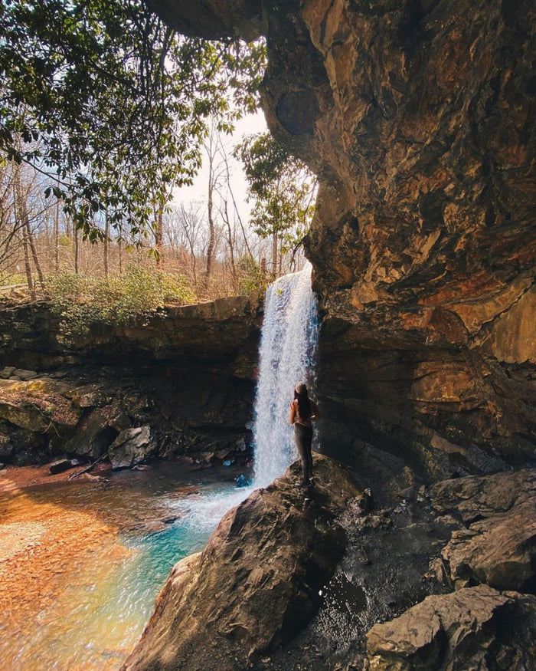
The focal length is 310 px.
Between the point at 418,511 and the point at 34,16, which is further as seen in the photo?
the point at 418,511

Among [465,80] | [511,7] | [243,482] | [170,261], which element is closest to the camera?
[511,7]

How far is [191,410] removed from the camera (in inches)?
529

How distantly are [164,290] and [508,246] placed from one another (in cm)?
1094

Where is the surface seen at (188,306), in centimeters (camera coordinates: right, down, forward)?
(-301, -110, 1165)

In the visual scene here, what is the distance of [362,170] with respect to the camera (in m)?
5.39

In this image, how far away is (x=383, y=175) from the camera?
16.1 ft

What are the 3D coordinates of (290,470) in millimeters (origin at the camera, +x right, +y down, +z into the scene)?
(418, 2493, 5676)

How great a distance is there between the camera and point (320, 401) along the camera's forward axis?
37.0 feet

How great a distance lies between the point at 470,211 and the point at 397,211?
1093mm

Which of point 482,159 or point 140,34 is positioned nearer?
point 482,159

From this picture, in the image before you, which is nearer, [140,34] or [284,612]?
[284,612]

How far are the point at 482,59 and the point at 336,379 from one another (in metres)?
8.65

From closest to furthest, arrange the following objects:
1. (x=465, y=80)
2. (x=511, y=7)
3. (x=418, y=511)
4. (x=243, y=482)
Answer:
(x=511, y=7)
(x=465, y=80)
(x=418, y=511)
(x=243, y=482)

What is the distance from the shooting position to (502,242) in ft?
14.7

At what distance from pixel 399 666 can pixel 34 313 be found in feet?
52.7

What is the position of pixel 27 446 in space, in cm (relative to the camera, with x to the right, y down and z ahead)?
(-878, 405, 1119)

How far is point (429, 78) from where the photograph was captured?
3781 mm

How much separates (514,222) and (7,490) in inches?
538

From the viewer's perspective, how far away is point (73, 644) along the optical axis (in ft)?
14.1

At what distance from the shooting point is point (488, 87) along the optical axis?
10.7ft

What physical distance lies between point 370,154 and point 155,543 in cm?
865

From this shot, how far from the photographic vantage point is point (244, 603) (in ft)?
11.3
